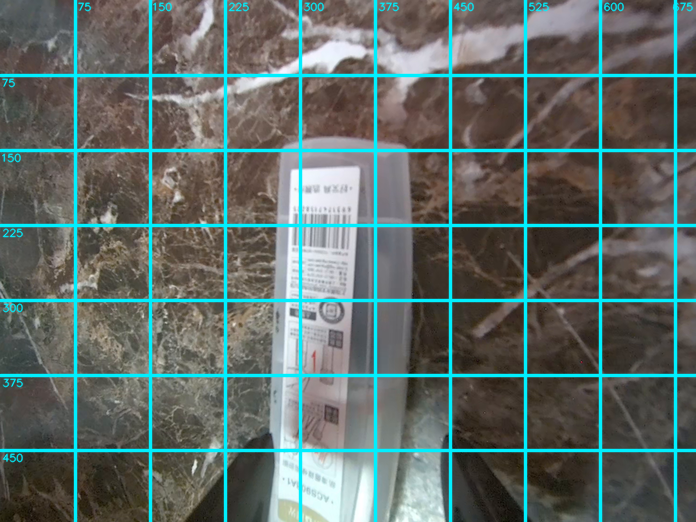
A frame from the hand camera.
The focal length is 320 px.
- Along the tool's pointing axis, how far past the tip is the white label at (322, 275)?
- Approx. 2.3 cm.
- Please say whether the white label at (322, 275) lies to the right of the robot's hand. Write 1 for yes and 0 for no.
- 0
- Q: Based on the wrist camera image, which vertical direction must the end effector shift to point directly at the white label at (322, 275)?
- Shift up.
